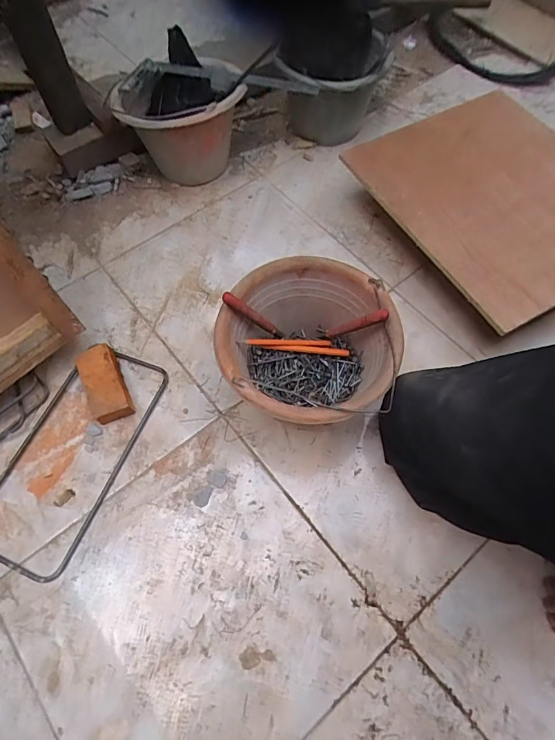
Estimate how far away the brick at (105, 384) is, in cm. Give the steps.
Opposite edges: (90, 347), (116, 420)
True size ≈ 12.8 cm
Apparent size = √((116 - 90)² + (420 - 347)²) = 77 px
Focal length ≈ 430 px
Distance from the camera = focal length · true size / apparent size = 430 · 12.8 / 77 = 71.5 cm
